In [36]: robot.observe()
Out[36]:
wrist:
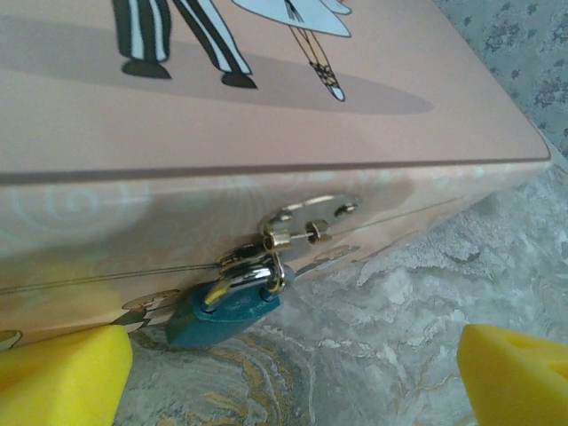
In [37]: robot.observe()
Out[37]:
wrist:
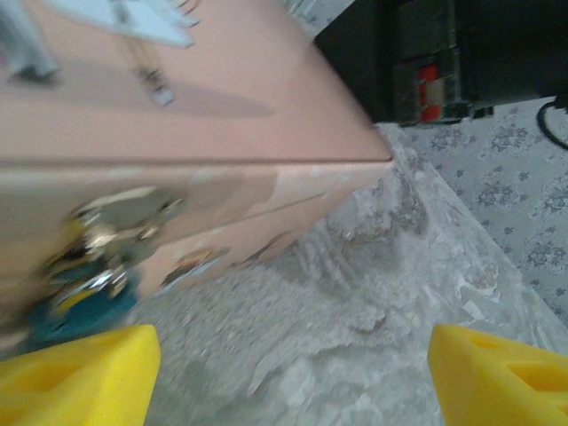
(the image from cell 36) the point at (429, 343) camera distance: 17.1cm
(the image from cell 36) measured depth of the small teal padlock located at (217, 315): 8.9cm
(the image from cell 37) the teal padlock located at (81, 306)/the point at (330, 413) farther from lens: the point at (330, 413)
